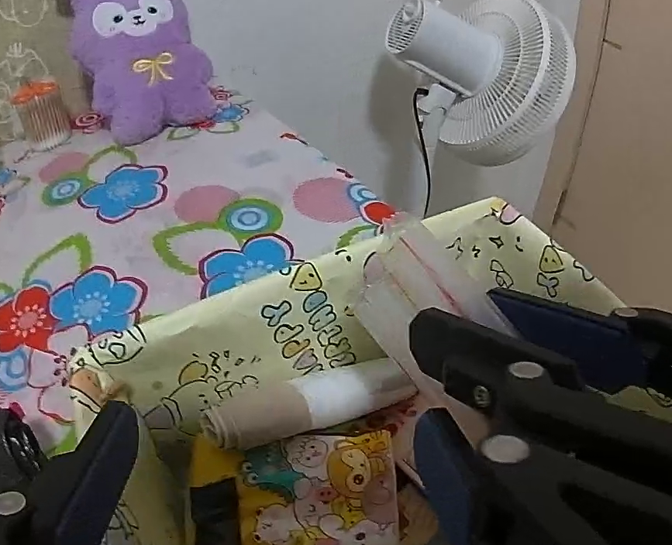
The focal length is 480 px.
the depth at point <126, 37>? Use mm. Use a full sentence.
In this image, the depth of point <126, 37> is roughly 418 mm.
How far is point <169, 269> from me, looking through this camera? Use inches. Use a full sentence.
The estimated depth of point <169, 269> from the camera is 12.5 in.
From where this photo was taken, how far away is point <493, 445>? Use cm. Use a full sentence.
Along the camera's viewing axis, point <493, 445> is 6.8 cm out.
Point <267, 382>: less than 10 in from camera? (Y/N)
Y.
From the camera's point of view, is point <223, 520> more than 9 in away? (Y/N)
N.
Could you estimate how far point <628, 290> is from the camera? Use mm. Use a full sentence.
The range from the camera to point <628, 290> is 1095 mm.
